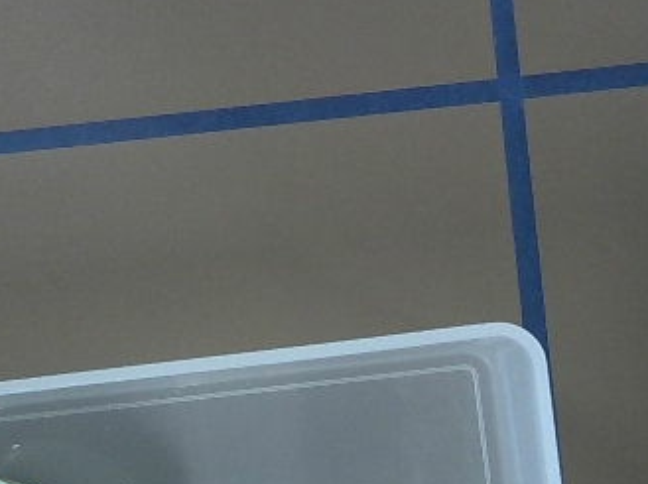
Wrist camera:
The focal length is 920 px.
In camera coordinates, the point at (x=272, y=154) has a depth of 39.6 centimetres.
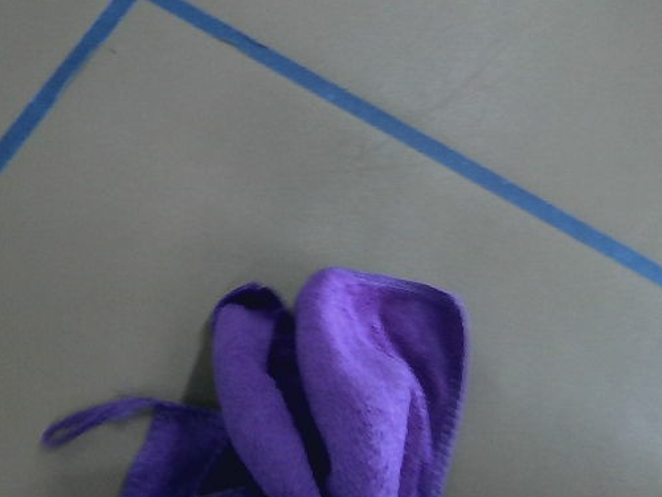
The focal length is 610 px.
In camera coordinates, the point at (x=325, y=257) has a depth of 27.9 centimetres.
